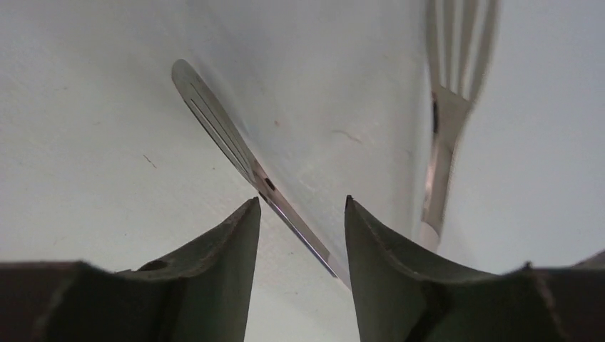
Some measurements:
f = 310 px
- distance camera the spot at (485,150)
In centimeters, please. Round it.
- 19 centimeters
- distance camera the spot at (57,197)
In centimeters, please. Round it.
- 16 centimeters
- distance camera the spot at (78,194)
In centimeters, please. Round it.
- 16 centimeters
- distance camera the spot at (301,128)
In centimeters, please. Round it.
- 16 centimeters
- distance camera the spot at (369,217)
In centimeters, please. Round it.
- 12 centimeters
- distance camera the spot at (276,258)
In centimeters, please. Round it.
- 21 centimeters
